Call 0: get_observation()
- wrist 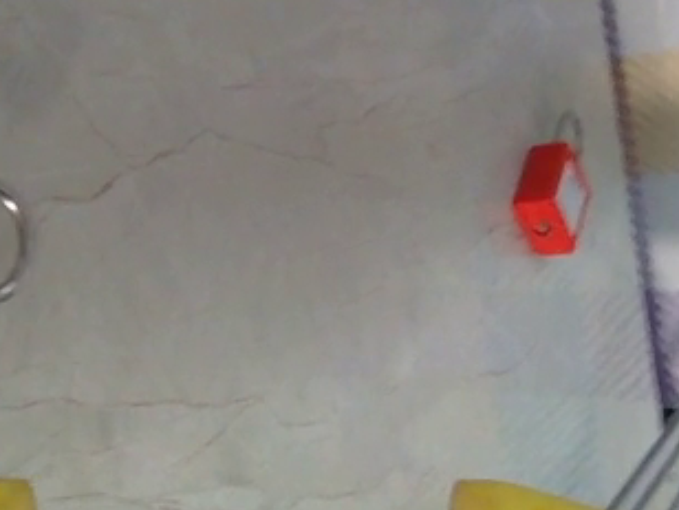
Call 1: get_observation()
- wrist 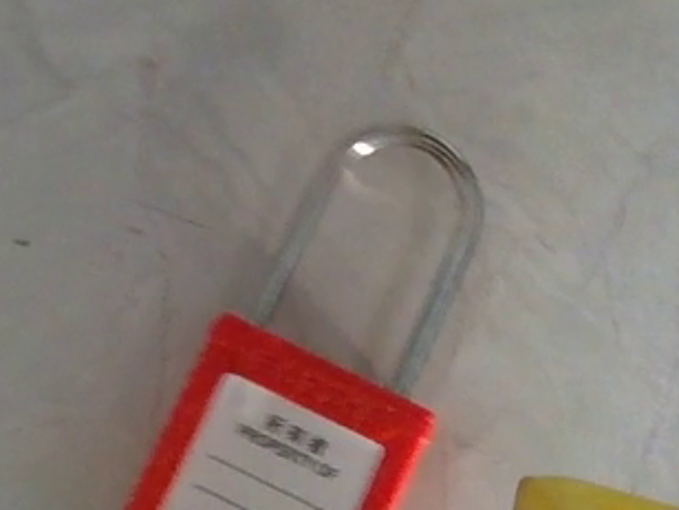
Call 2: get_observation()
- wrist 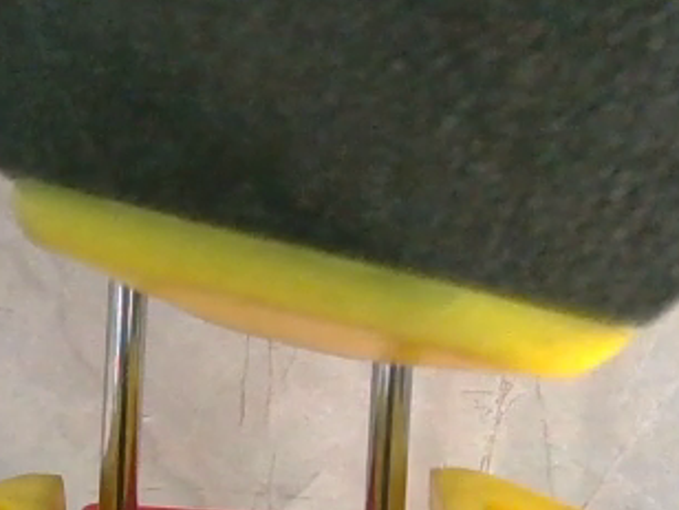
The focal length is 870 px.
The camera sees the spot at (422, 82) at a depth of 39 mm.
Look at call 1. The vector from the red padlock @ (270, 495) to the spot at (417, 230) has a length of 55 mm.
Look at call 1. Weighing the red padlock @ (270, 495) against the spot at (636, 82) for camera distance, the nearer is the red padlock @ (270, 495).
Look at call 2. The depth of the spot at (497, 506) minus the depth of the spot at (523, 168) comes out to 44 mm.
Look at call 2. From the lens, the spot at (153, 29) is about 39 mm away.
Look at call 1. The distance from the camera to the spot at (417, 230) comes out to 162 mm.
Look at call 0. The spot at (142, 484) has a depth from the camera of 234 mm.
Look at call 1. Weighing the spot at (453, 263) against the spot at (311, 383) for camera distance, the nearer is the spot at (311, 383).
